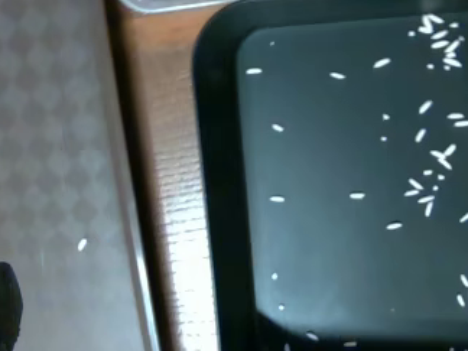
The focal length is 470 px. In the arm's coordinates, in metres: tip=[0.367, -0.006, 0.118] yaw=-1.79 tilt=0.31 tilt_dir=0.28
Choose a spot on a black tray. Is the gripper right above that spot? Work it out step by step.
Black tray: pixel (366, 286)
Where the gripper would land: (285, 164)
Error right in the image ≈ 0.040 m
Error up in the image ≈ -0.060 m
Image right, in the arm's axes = (cos(yaw), sin(yaw)) = (cos(-1.79), sin(-1.79)) = (-0.217, -0.976)
Image up, in the arm's axes = (-sin(yaw), cos(yaw)) = (0.976, -0.217)
Move = error right × image right + error up × image up = 0.040 × (-0.217, -0.976) + (-0.060) × (0.976, -0.217) = (-0.067, -0.026) m
Goal = tip + move = (0.367, -0.006) + (-0.067, -0.026) = (0.300, -0.032) m
Distance to move = √((-0.067)² + (-0.026)²) = 0.072 m
Lined up (within 0.02 m)? 0.072 ≥ 0.02, so no
